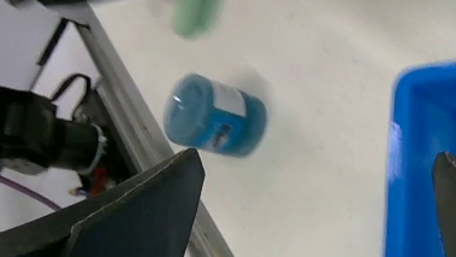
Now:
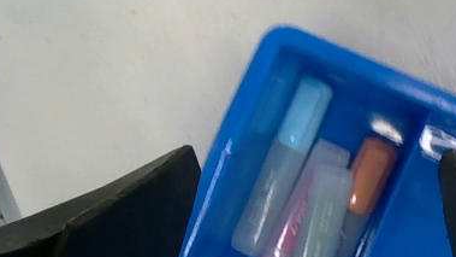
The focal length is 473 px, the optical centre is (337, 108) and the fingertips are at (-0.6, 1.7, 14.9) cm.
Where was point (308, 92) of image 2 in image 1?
out of view
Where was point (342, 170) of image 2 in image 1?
out of view
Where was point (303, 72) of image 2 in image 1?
out of view
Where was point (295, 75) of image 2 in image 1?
[451, 127]
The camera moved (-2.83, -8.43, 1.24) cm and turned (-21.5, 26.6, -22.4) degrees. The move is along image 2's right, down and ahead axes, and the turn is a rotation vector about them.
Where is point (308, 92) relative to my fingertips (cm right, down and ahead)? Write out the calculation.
Match in image 1: out of view, so can't triangulate
Estimated depth ≈ 28.8 cm
Right of the camera = (x - centre x) × depth / focal length = (308 - 337) × 28.8 / 473 = -1.8 cm
Down from the camera = (y - centre y) × depth / focal length = (92 - 108) × 28.8 / 473 = -1.0 cm
Offset = (right, down, depth) - fingertips = (-1.8, -1.0, 28.8) - (-0.6, 1.7, 14.9) = (-1.2, -2.7, 13.9) cm
Between the fingers? no
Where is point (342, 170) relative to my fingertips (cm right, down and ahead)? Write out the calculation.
Match in image 1: out of view, so can't triangulate
Estimated depth ≈ 28.9 cm
Right of the camera = (x - centre x) × depth / focal length = (342 - 337) × 28.9 / 473 = 0.3 cm
Down from the camera = (y - centre y) × depth / focal length = (170 - 108) × 28.9 / 473 = 3.8 cm
Offset = (right, down, depth) - fingertips = (0.3, 3.8, 28.9) - (-0.6, 1.7, 14.9) = (0.9, 2.1, 14.0) cm
Between the fingers? no
